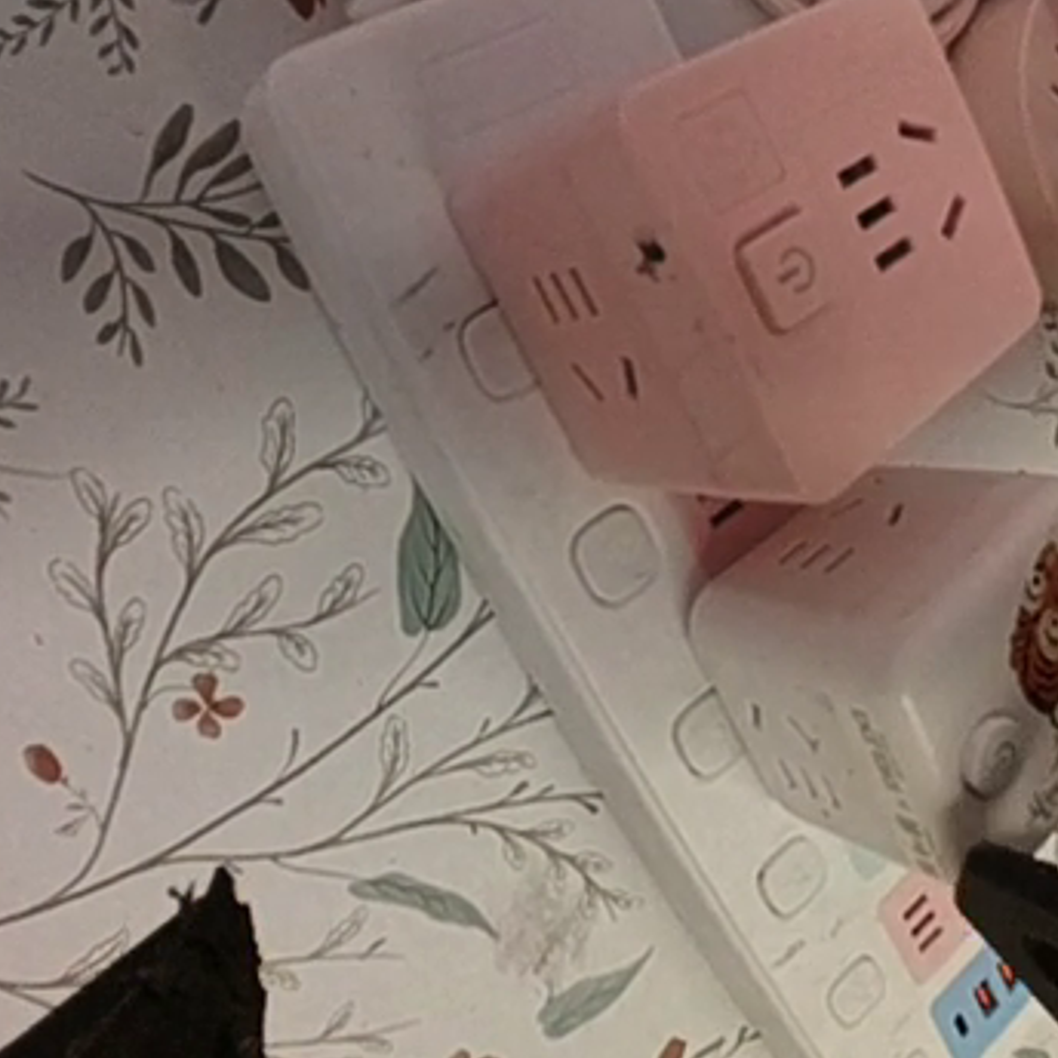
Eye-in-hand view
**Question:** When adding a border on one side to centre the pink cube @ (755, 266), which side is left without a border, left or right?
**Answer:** Left

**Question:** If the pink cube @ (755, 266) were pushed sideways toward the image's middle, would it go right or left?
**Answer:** Left

